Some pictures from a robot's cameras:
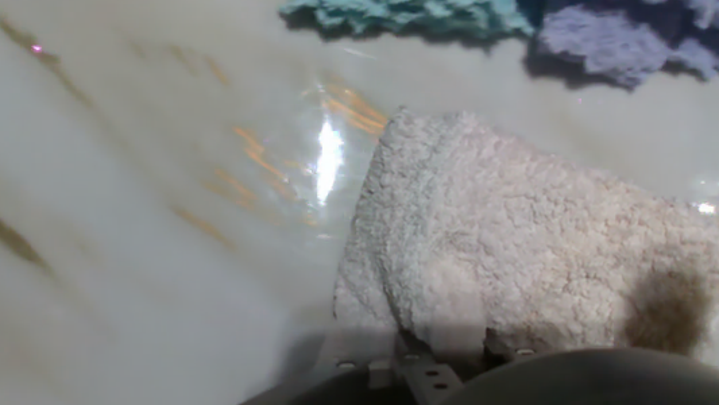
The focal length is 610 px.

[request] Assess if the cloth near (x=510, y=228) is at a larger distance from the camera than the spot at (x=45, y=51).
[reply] no
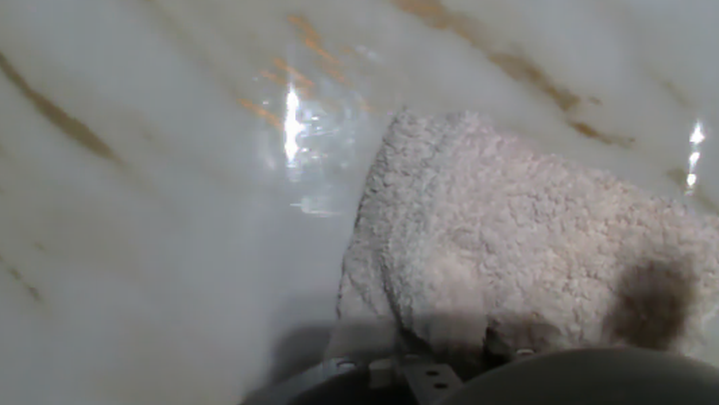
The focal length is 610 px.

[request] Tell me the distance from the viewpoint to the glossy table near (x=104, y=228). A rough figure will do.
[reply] 24 centimeters
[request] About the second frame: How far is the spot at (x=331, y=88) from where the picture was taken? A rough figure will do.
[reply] 25 centimeters
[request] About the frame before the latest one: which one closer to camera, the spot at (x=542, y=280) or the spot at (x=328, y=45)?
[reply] the spot at (x=542, y=280)
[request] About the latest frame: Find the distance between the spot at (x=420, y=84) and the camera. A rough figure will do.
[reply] 25 centimeters
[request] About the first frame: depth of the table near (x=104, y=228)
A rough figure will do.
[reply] 24 centimeters
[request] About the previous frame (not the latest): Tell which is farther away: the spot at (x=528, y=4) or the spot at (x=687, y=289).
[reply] the spot at (x=528, y=4)
